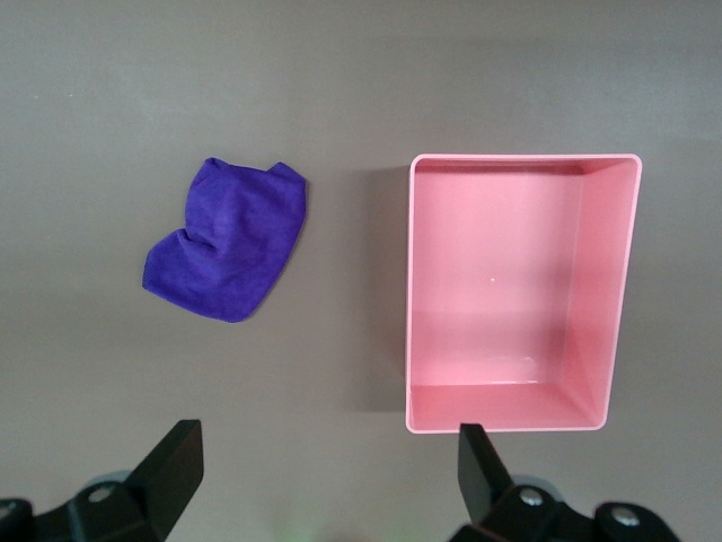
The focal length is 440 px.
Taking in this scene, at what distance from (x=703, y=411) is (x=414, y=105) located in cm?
59.7

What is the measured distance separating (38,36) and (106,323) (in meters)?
0.354

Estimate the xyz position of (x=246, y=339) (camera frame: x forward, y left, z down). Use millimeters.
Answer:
(594, 160, 91)

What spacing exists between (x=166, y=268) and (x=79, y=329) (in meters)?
0.155

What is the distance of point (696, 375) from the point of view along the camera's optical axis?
61.2 centimetres

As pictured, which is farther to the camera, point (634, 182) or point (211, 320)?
point (211, 320)

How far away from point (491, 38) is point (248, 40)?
0.285 metres

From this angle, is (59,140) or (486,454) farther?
(59,140)

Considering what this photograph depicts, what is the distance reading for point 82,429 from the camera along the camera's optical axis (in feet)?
2.038

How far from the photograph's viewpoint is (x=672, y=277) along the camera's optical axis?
0.578 meters

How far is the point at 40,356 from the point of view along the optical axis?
0.594m

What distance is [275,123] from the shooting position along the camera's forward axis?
53.0cm

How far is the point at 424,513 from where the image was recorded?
662mm

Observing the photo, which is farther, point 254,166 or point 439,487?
point 439,487

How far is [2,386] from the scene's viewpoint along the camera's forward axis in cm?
60.3

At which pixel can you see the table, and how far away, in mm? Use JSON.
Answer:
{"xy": [367, 295], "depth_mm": 580}

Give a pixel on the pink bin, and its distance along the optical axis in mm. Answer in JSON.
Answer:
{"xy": [496, 282], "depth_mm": 572}

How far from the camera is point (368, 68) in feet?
1.693

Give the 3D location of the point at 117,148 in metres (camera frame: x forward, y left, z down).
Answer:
(0.534, 0.303, -0.153)
